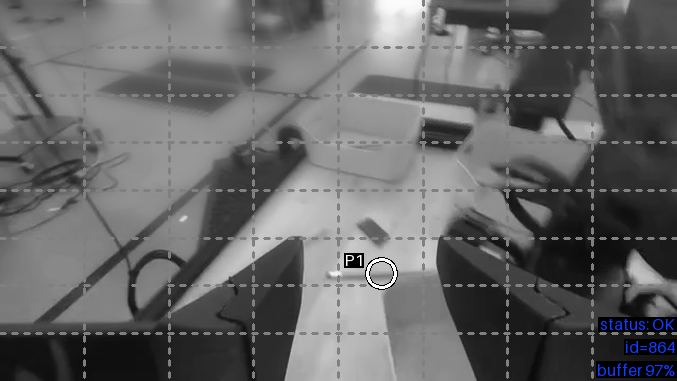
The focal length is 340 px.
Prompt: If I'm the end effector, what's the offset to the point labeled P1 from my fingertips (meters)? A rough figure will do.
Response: I'd say 0.04 meters right, 0.19 meters down and 0.28 meters forward.

